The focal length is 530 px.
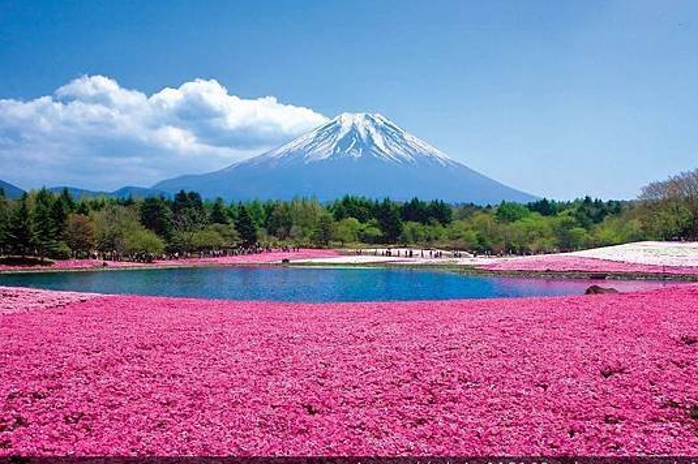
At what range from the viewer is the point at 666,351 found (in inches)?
421

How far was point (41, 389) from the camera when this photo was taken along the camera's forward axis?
8.87 m

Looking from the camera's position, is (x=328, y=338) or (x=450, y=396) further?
(x=328, y=338)

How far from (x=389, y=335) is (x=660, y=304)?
9.46 metres

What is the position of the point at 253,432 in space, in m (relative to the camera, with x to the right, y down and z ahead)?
(-1.30, 2.74, 7.36)

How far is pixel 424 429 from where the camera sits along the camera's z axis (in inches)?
292

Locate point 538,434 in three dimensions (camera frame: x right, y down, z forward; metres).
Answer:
(2.53, 2.71, 7.20)

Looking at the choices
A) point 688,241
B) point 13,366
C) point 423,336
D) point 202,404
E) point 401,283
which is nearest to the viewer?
point 202,404

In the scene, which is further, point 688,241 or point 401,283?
point 688,241

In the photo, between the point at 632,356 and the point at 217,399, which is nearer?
the point at 217,399

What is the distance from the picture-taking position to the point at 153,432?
24.2 feet

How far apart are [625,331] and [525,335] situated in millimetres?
2442

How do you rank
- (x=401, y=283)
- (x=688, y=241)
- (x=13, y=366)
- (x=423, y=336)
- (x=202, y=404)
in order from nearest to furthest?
(x=202, y=404), (x=13, y=366), (x=423, y=336), (x=401, y=283), (x=688, y=241)

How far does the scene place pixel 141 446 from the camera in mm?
6921

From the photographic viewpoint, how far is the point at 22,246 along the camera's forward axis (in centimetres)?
5991

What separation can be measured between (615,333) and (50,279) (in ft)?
153

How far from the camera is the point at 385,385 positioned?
9.09 m

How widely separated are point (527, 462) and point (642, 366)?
175 inches

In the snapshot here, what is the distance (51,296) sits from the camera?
68.8 ft

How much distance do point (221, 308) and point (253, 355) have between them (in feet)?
28.2

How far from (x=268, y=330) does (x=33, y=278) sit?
42457 millimetres

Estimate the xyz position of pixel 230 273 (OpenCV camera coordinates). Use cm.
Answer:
(-1192, 413, 5371)

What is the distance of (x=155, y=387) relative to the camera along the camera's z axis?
29.8 ft
